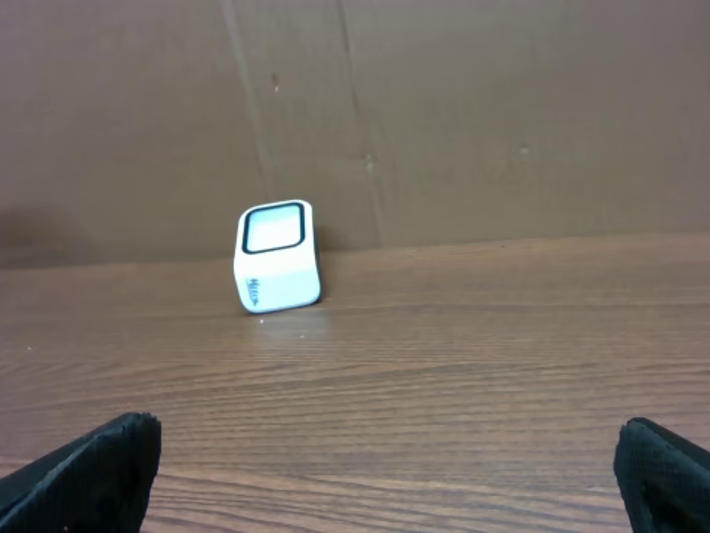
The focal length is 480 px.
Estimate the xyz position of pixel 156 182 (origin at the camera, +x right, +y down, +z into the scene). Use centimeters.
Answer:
(-28.6, -12.1, 71.4)

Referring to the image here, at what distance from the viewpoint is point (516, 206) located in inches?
23.56

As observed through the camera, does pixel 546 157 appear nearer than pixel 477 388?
No

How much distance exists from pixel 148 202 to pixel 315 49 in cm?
34.5

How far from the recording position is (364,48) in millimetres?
556

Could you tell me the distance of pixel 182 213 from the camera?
727mm

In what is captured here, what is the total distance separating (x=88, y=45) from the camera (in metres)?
0.641

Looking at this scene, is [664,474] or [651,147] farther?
[651,147]

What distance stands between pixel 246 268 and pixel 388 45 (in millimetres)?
300

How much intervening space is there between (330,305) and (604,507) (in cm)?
33.5

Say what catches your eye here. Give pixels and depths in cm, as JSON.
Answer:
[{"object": "brown cardboard wall", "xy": [514, 120], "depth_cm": 55.2}]

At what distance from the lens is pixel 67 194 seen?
2.506 ft

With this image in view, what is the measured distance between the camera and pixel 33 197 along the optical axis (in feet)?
2.570

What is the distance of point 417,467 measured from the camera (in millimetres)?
317

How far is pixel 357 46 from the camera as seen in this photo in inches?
21.95

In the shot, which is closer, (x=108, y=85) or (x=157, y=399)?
(x=157, y=399)

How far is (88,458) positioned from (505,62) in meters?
0.559

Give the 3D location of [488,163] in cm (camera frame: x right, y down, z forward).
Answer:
(16.6, -12.7, 58.2)
